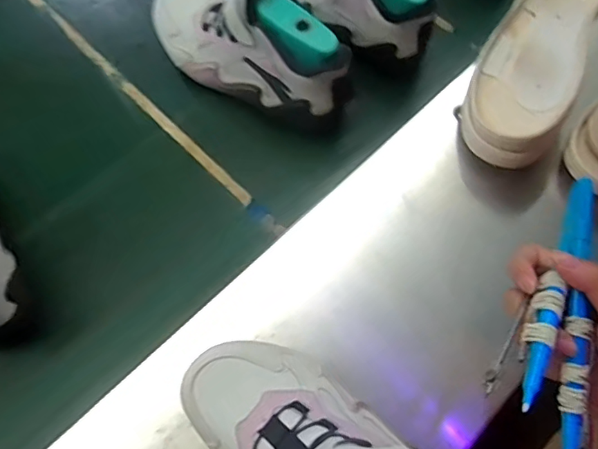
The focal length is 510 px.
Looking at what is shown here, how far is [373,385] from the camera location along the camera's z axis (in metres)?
0.414

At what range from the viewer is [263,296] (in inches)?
18.03

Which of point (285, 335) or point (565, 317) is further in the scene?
point (285, 335)

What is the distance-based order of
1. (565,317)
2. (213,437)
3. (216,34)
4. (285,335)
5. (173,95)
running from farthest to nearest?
1. (173,95)
2. (216,34)
3. (285,335)
4. (213,437)
5. (565,317)

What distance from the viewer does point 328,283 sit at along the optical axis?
445 millimetres

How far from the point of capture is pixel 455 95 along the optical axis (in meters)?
0.501

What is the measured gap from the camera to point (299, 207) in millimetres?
576

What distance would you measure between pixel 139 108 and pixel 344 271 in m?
0.288

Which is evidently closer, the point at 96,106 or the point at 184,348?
the point at 184,348

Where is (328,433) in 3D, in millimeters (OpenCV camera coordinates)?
(20, 135, 331)

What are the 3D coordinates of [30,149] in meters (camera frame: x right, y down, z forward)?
(-0.261, -0.074, 0.552)

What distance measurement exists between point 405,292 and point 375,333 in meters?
0.043

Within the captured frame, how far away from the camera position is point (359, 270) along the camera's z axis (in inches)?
17.54

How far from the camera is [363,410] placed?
0.371m

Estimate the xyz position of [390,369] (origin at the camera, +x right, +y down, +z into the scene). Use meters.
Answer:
(0.078, 0.121, 0.418)

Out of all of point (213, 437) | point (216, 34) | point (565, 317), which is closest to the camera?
point (565, 317)

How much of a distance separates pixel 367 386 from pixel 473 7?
489mm

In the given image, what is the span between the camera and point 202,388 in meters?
0.376

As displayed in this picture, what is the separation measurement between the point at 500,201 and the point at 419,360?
177 millimetres

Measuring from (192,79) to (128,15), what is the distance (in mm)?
125

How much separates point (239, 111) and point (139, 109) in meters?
0.103

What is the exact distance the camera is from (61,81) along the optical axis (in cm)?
58.5

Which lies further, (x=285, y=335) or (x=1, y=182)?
(x=1, y=182)
